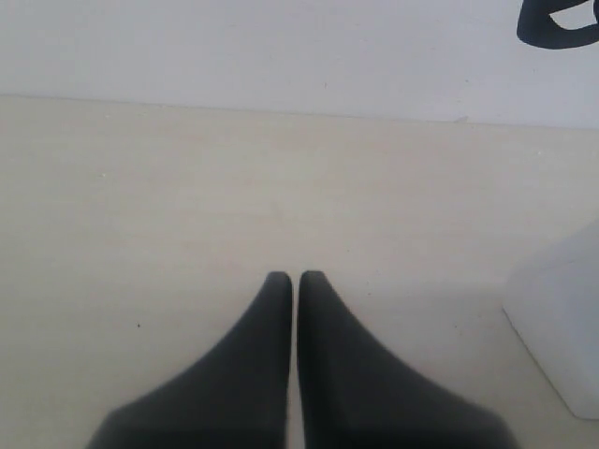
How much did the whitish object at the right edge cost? The photo can't tell me what it cost.
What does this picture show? A mostly bare, pale wooden-looking surface is seen past dark gripper fingers, with part of a whitish object at the right edge and part of a black curved object in the top right corner.
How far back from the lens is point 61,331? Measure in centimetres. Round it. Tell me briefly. Looks like 33 centimeters.
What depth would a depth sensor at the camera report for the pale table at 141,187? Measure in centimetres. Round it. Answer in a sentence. That's 50 centimeters.
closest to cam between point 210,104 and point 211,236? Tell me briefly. Point 211,236.
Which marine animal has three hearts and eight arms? The octopus has three hearts and eight arms.
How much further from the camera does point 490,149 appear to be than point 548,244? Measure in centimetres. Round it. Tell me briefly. Around 19 centimeters, I think.
